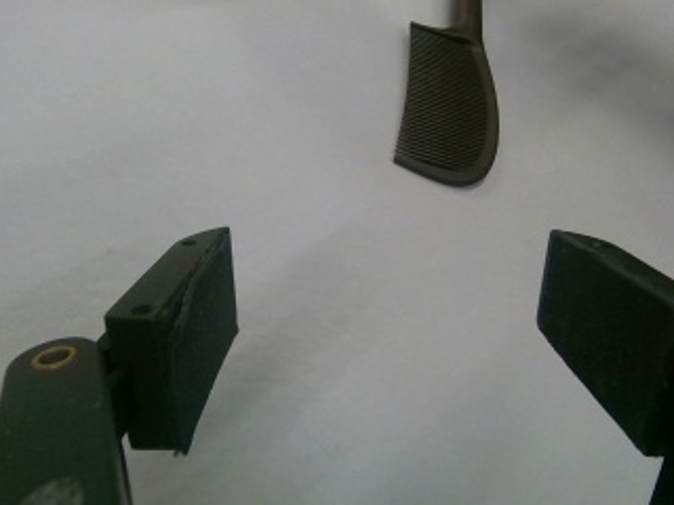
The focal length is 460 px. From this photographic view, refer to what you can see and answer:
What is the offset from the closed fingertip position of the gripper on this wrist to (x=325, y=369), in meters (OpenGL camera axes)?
(-0.015, -0.036, -0.037)

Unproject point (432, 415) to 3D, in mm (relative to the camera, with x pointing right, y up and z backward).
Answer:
(32, -55, -154)

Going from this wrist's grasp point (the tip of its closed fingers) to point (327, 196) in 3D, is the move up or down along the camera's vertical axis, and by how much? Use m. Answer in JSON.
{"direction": "up", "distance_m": 0.025}

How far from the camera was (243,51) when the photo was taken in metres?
0.210

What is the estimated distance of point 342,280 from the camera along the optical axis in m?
0.168

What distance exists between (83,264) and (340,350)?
3.34 inches

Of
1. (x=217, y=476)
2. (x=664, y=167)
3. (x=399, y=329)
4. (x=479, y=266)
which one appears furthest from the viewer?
(x=664, y=167)

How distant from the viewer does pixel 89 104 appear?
0.551 feet

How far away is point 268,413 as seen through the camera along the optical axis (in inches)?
5.36

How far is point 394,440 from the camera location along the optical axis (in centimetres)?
14.5

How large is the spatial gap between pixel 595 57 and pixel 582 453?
0.293 meters

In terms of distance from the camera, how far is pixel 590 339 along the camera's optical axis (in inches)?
3.39

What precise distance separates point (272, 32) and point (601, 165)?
20.1 cm

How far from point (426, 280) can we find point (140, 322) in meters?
0.131

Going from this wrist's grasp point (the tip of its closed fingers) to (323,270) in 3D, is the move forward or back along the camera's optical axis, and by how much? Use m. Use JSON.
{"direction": "forward", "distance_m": 0.056}

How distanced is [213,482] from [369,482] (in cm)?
4.6

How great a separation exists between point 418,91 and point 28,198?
0.583 ft

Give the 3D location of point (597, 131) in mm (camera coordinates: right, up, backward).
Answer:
(164, 76, -285)

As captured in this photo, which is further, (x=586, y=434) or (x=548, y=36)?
(x=548, y=36)

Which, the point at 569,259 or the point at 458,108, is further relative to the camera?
the point at 458,108

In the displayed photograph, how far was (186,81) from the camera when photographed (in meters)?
0.189

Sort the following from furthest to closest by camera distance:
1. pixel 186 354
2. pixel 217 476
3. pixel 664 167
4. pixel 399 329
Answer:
pixel 664 167 → pixel 399 329 → pixel 217 476 → pixel 186 354

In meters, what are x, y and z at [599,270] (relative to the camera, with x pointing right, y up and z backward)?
(0.049, -0.003, -0.084)

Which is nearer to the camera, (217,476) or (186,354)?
(186,354)

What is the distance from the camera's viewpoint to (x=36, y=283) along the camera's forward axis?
0.132 meters

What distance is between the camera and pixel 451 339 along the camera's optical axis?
17.1cm

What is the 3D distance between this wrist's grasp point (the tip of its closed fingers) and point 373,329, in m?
0.057
